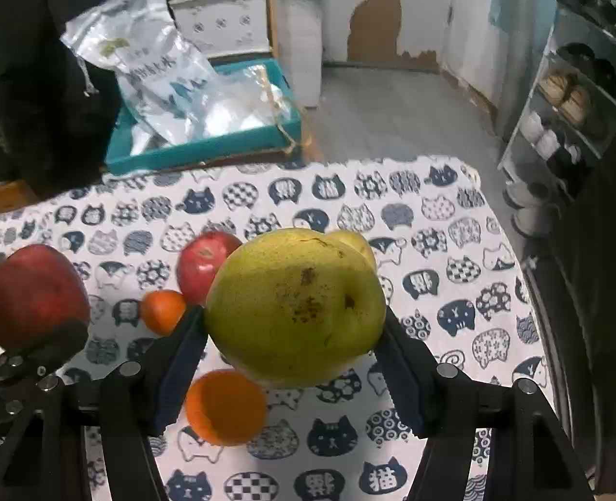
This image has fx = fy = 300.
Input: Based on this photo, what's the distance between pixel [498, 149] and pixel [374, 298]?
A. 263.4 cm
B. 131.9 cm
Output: B
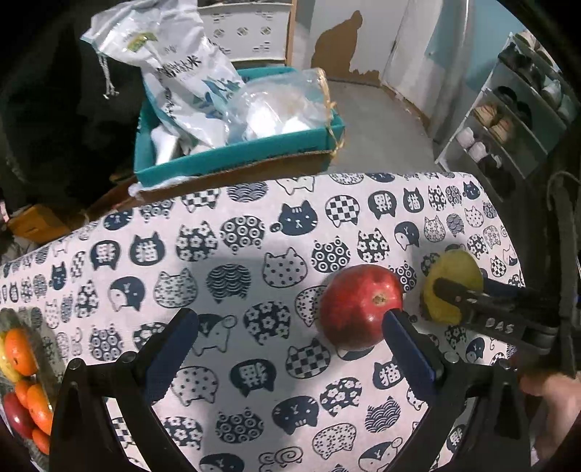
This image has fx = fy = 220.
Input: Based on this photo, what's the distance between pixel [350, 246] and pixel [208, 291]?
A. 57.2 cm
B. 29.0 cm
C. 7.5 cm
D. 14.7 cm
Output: D
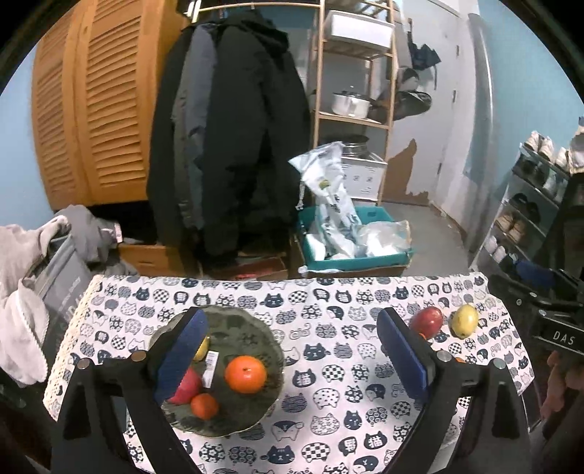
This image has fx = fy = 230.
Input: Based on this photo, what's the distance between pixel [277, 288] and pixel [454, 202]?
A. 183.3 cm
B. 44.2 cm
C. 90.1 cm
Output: A
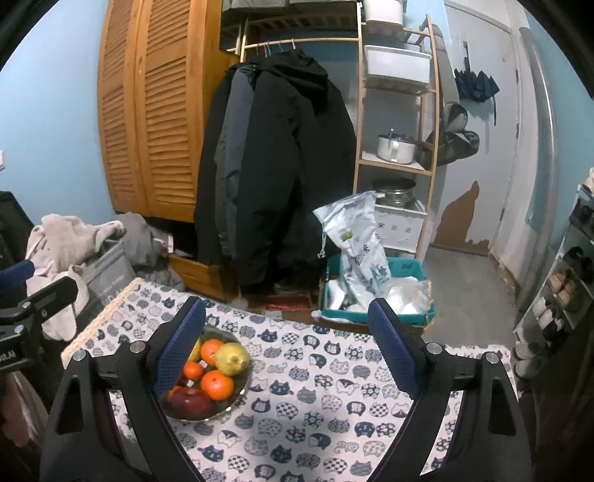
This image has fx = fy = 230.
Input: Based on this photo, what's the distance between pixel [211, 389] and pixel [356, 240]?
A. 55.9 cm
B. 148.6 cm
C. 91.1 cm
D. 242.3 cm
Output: A
